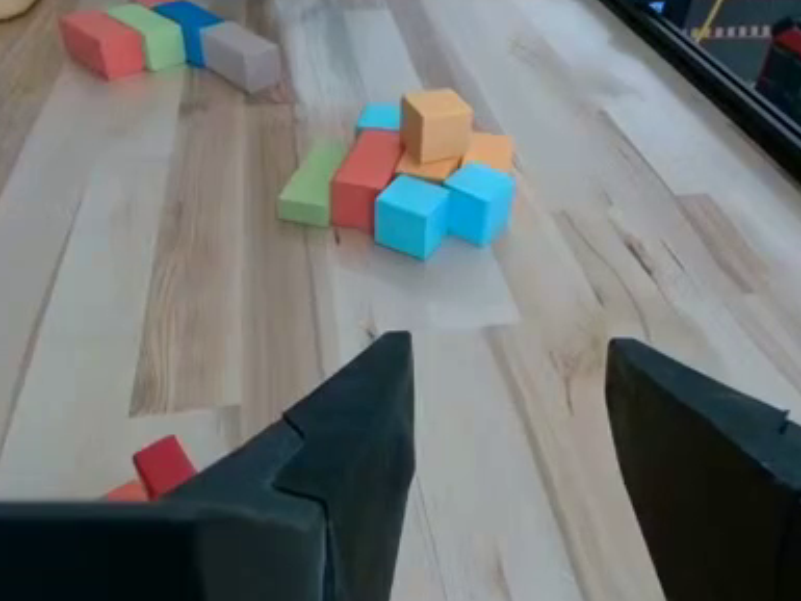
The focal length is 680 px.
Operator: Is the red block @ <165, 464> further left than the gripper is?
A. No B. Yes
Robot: B. Yes
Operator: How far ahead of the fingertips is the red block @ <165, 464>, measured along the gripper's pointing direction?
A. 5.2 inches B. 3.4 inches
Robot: B. 3.4 inches
